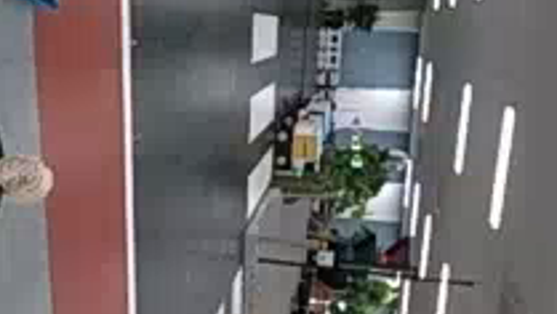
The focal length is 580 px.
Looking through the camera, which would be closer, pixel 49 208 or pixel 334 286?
pixel 49 208

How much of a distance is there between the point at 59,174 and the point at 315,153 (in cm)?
691.9

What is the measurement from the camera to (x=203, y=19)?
4.49 meters

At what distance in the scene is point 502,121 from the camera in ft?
21.61

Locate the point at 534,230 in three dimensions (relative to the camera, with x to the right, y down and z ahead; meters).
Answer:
(2.138, 0.626, 5.202)

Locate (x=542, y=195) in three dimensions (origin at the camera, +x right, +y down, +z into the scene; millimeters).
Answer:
(2140, 323, 5067)

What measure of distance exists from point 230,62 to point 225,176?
1.10 m

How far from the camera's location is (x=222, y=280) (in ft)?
19.03

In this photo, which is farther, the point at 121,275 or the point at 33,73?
the point at 121,275

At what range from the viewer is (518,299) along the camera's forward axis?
18.025 ft

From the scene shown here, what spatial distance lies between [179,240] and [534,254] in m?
3.01

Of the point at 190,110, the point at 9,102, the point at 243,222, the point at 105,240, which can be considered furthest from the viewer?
the point at 243,222

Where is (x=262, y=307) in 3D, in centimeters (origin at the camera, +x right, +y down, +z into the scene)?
(-24.4, 211.8, 811.0)

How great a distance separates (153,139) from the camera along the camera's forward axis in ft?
11.45

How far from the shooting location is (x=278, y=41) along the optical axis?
843.2cm

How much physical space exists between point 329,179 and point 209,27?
16.601ft

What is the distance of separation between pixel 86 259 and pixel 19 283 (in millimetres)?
602

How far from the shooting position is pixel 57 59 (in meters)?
2.24

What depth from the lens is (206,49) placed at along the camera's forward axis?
4.61 metres

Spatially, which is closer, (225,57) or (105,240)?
(105,240)

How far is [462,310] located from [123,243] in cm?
592.1

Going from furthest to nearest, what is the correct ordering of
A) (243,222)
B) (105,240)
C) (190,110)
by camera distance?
1. (243,222)
2. (190,110)
3. (105,240)

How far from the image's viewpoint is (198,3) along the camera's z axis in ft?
14.08
